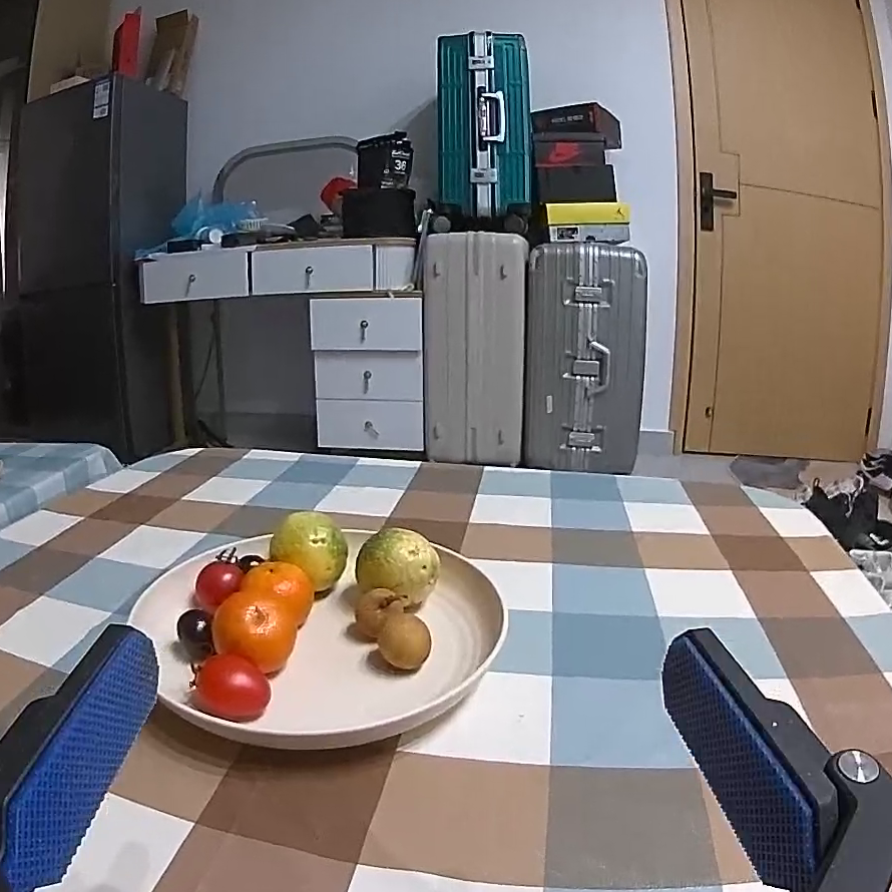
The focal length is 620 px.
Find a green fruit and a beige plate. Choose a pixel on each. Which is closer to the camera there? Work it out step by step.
Green fruit: at (395, 560), depth ~ 33.6 cm
Beige plate: at (334, 697), depth ~ 27.8 cm
Depths: 27.8 < 33.6
Closer to the camera: beige plate
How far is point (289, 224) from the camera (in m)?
2.170
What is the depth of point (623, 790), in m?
0.216
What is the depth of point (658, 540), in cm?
44.7
